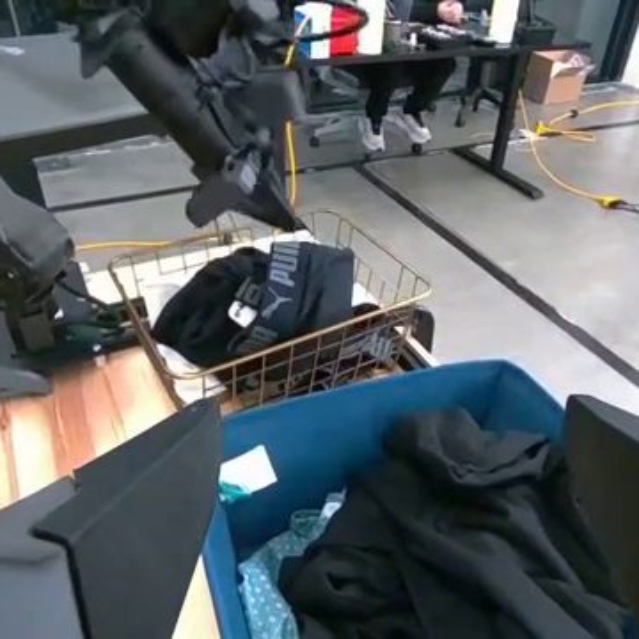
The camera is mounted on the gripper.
Give the horizontal offset in the image from the fingertips to the black cloth @ column 453, row 556. -> 0.054 m to the right.
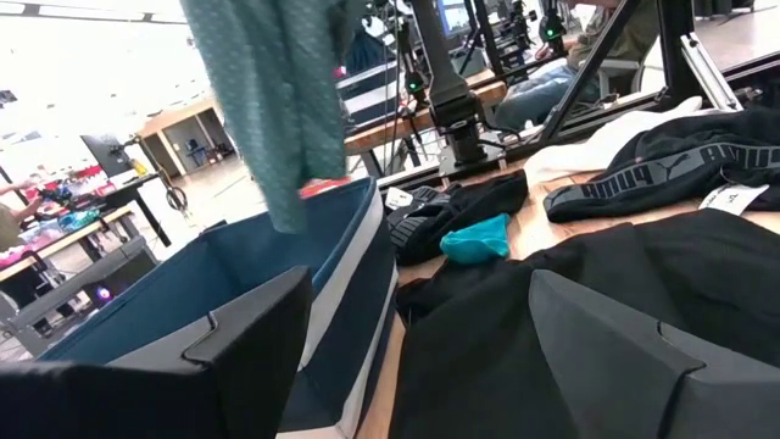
Give the horizontal offset in the image from the fingertips to the teal cloth @ column 472, row 244. -> 0.072 m to the right.
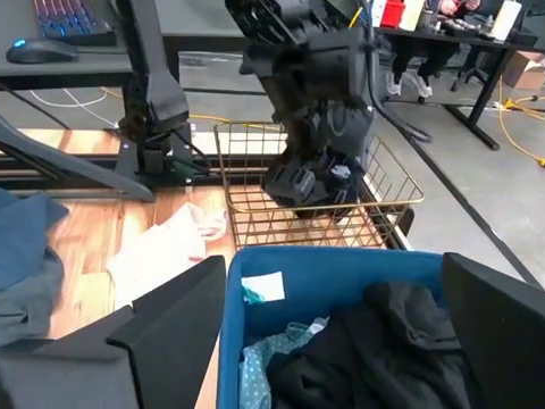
Give the horizontal offset in the image from the fingertips to the black garment @ column 382, row 361. -> 0.061 m to the right.
